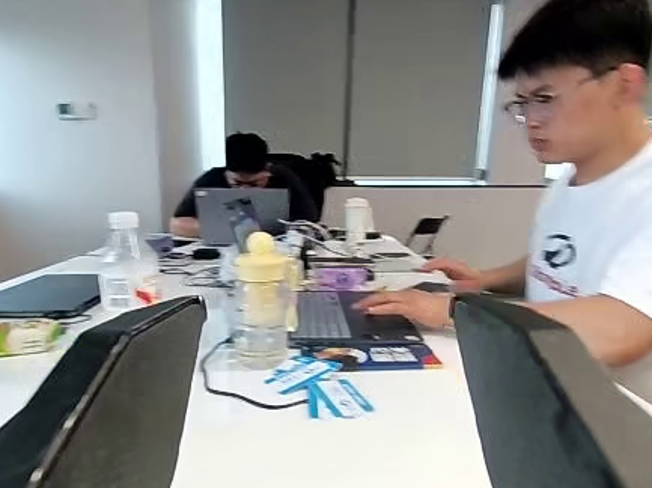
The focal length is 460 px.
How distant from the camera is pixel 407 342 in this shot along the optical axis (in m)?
0.756

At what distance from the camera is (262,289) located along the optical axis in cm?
61.8

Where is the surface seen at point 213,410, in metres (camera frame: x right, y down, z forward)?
(-0.137, 0.202, 0.543)

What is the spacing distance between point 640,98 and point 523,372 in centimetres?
84.4

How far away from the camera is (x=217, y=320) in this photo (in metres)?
0.865

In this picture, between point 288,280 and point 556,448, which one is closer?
point 556,448

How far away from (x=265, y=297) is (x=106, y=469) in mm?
561

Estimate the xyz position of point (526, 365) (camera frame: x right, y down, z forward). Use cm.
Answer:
(3.0, 1.8, 6.8)

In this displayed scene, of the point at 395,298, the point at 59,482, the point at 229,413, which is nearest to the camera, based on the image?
the point at 59,482

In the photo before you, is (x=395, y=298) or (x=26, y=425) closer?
(x=26, y=425)

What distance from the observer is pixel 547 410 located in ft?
0.204

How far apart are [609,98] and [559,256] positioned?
268mm

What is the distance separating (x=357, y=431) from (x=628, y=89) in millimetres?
657

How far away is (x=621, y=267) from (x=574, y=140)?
0.219m

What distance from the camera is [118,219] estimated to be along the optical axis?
583mm

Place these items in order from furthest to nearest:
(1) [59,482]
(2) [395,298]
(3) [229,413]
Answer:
(2) [395,298]
(3) [229,413]
(1) [59,482]

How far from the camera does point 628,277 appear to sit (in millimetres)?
658

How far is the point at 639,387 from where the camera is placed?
0.671m

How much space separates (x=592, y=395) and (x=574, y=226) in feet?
2.776

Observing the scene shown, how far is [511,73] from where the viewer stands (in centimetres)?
78.1

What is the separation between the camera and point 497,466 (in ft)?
0.258

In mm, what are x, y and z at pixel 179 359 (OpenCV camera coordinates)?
(-29, 23, 90)

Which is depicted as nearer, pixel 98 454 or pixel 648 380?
pixel 98 454
